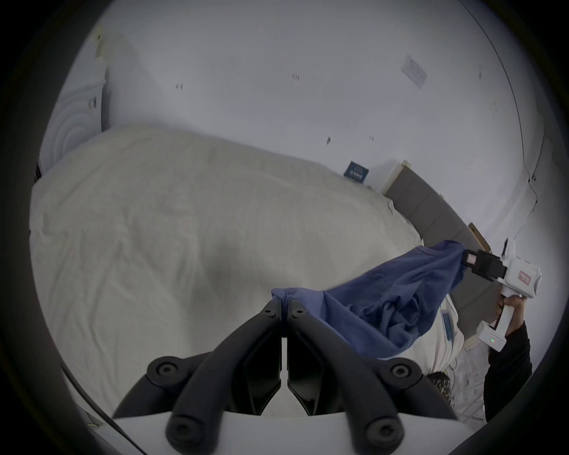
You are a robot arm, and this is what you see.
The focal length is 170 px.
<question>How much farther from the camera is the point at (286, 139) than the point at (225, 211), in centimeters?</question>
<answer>~50.2 cm</answer>
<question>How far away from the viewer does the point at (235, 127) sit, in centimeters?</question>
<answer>~84.4 cm</answer>
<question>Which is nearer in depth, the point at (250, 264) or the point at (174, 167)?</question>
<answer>The point at (250, 264)</answer>
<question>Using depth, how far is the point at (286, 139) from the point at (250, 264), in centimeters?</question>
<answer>~84.6 cm</answer>
